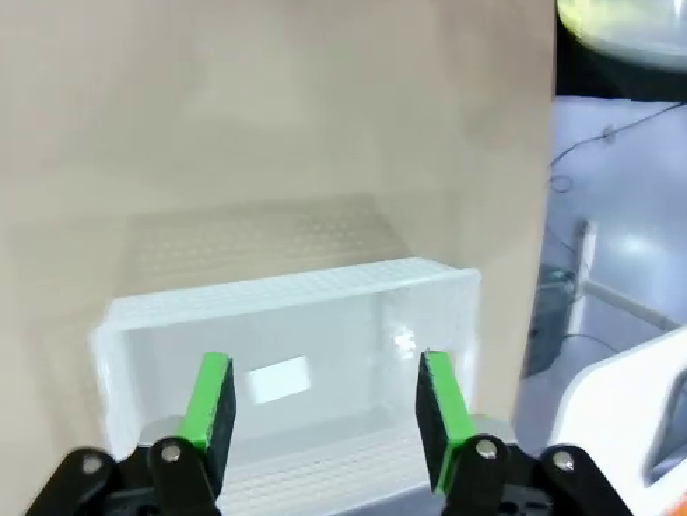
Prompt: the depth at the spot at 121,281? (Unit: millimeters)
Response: Around 351 millimeters

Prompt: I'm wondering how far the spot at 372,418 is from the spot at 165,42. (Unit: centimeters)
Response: Around 38.3 centimeters

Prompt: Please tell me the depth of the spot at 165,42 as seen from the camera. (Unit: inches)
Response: Around 12.5 inches

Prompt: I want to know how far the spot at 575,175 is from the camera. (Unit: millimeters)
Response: Around 1782 millimeters

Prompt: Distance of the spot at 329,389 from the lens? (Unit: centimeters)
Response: Around 45.2 centimeters

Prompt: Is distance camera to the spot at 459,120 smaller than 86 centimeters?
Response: Yep

